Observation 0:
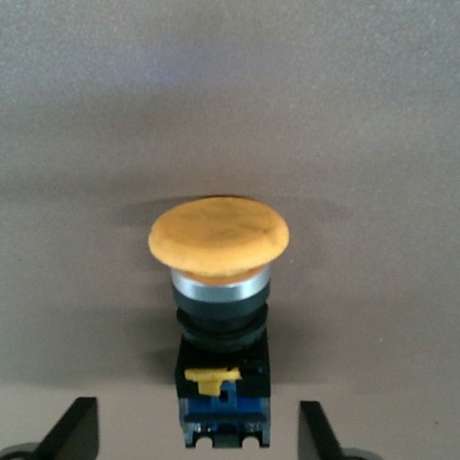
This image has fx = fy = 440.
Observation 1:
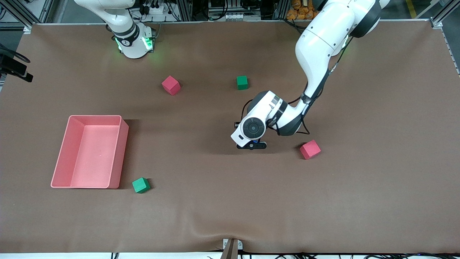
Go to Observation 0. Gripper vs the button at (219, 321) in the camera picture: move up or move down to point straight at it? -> up
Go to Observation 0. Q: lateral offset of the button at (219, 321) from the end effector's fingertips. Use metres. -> right by 0.009 m
